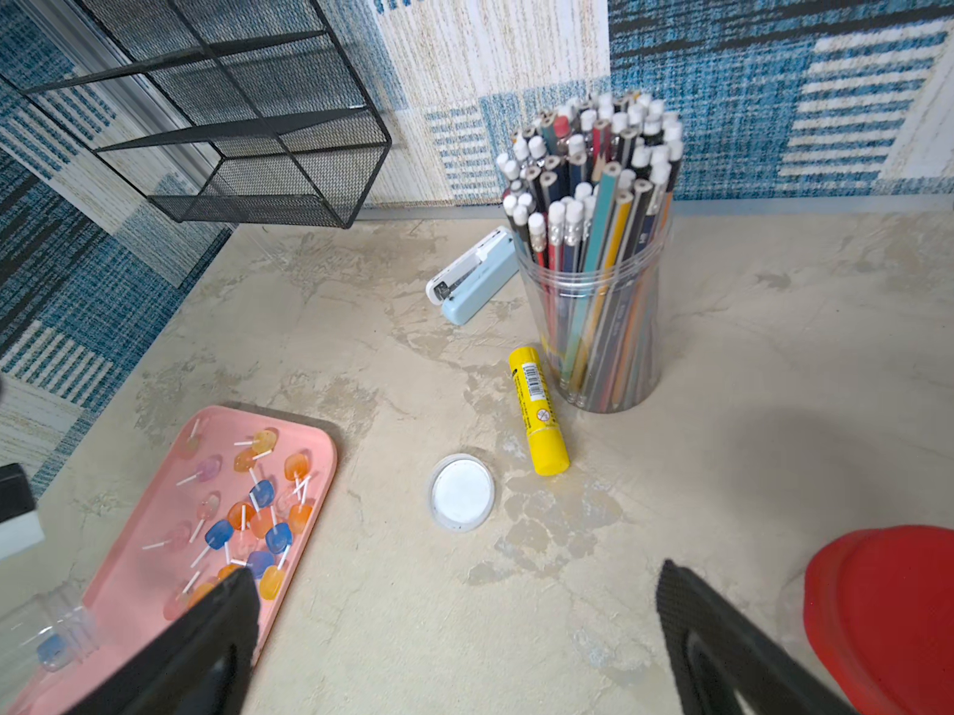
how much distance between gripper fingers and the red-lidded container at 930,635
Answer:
approx. 17.1cm
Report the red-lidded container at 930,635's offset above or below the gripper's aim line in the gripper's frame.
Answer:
down: 5.3cm
